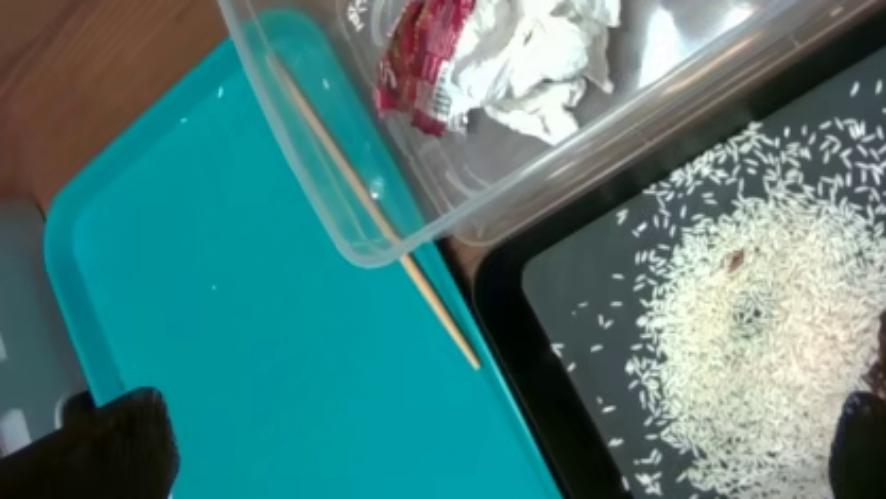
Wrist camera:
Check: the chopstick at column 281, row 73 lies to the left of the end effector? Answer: yep
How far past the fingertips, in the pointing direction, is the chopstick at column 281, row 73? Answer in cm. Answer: roughly 25.1 cm
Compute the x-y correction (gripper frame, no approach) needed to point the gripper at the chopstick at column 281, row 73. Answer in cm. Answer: left: 10.7 cm, down: 2.2 cm
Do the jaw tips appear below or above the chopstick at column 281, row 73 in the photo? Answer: below
